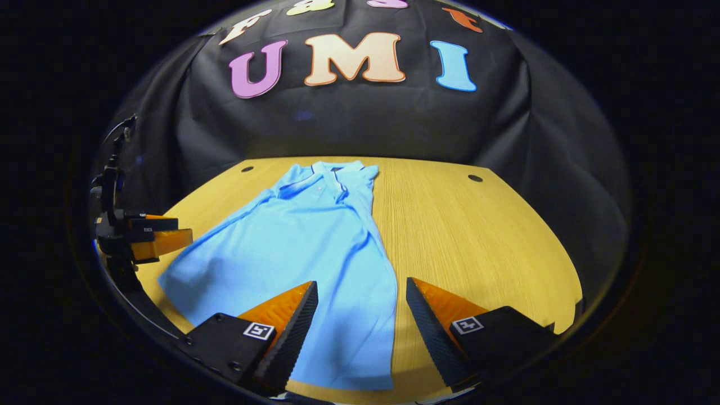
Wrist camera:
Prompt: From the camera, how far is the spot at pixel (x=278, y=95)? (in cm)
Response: It's roughly 48.7 cm from the lens.

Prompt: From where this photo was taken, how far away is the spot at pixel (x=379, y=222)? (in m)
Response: The spot at pixel (x=379, y=222) sits about 0.329 m away.

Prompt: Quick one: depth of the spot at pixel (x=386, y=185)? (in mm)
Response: About 454 mm from the camera.

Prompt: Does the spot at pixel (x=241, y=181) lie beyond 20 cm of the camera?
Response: Yes.

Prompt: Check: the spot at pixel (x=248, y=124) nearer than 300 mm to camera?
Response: No.

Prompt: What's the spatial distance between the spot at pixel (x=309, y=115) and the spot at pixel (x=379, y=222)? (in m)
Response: Just about 0.517 m.

